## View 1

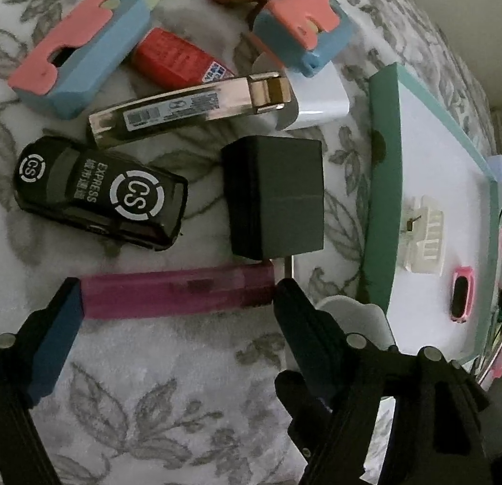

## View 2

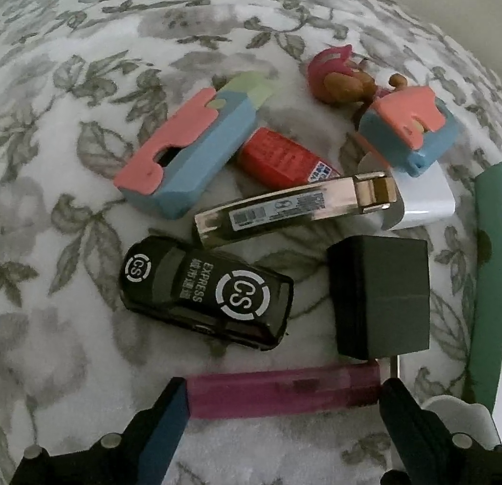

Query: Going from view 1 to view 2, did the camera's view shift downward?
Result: no
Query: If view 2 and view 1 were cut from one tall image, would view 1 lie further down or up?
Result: down
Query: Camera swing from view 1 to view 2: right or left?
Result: left
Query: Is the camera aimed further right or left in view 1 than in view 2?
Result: right
